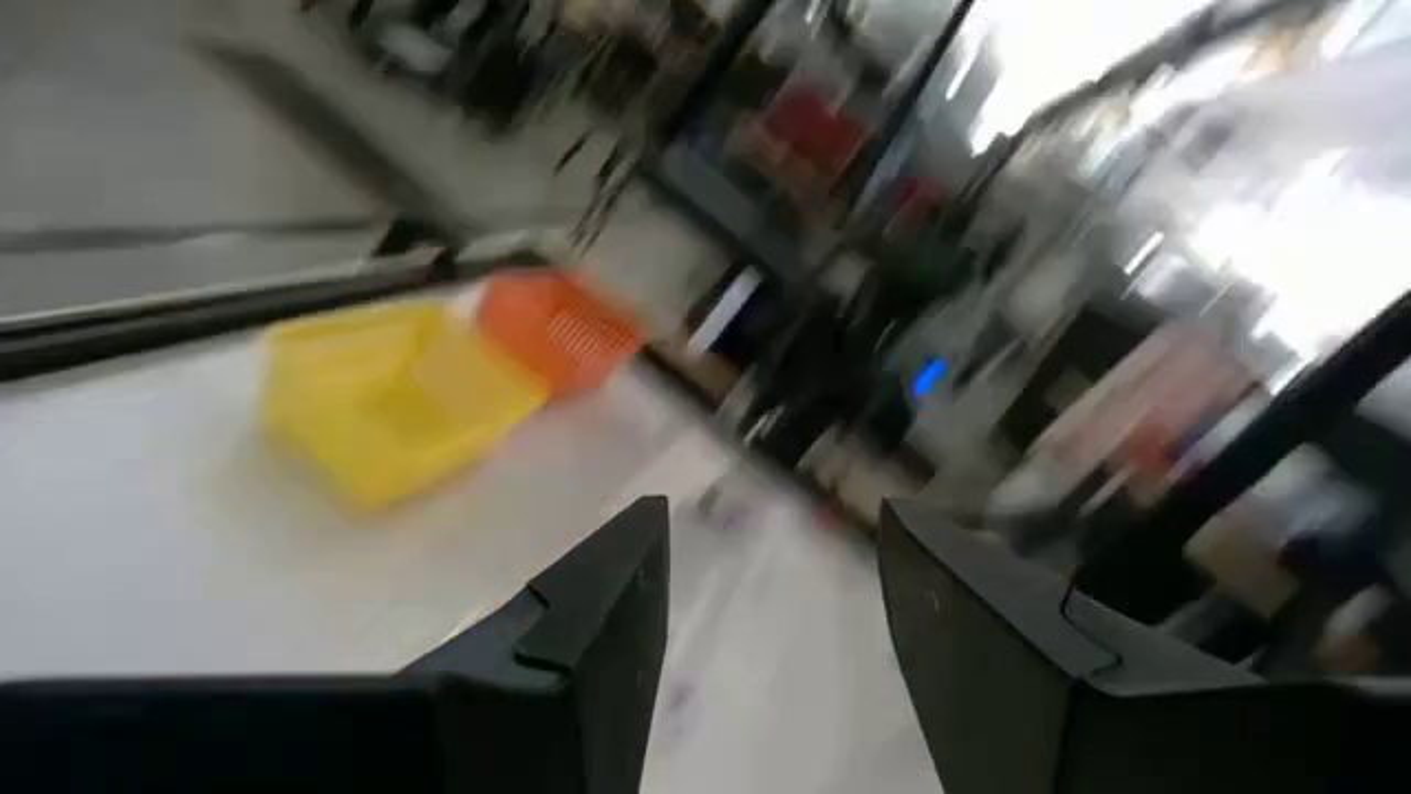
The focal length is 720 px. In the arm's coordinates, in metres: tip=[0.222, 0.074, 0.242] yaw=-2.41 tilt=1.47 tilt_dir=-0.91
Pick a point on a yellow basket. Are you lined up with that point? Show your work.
Yellow basket: at (395, 398)
Going straight down, the gripper lands: below the image
Error right in the image ≈ -0.105 m
Error up in the image ≈ 0.347 m
Image right, in the arm's axes = (cos(yaw), sin(yaw)) = (cos(-2.41), sin(-2.41)) = (-0.744, -0.668)
Image up, in the arm's axes = (-sin(yaw), cos(yaw)) = (0.668, -0.744)
Move = error right × image right + error up × image up = -0.105 × (-0.744, -0.668) + 0.347 × (0.668, -0.744) = (0.310, -0.188) m
New position = tip + move = (0.222, 0.074) + (0.310, -0.188) = (0.532, -0.114) m
Distance to move = √(0.310² + (-0.188)²) = 0.363 m
Lined up (within 0.02 m)? 0.363 ≥ 0.02, so no
